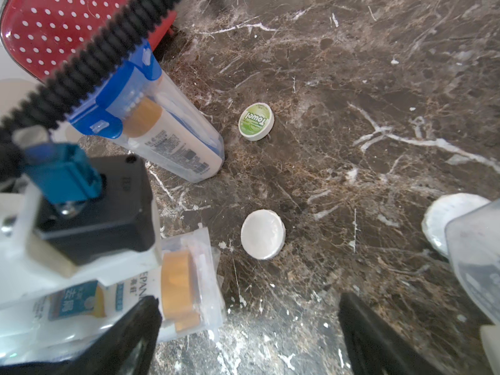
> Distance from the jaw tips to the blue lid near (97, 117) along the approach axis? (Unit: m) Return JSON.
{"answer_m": 0.094}
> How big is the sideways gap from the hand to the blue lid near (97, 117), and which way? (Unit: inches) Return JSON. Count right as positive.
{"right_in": -4.4}
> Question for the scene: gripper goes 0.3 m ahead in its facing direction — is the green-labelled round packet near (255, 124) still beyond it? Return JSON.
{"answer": false}
